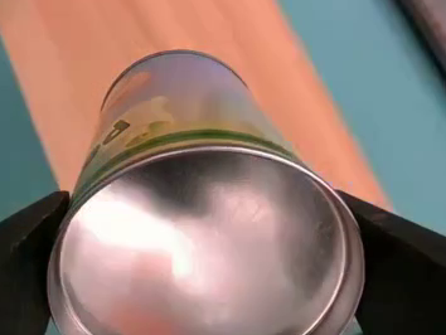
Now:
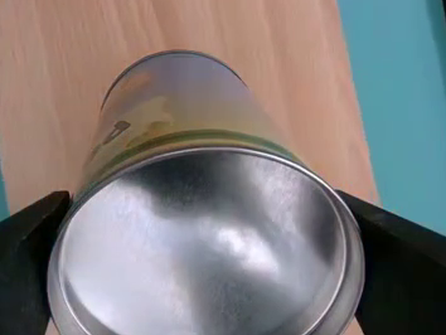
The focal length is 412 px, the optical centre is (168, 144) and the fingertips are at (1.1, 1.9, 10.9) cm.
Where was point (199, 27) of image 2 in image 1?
[174, 33]
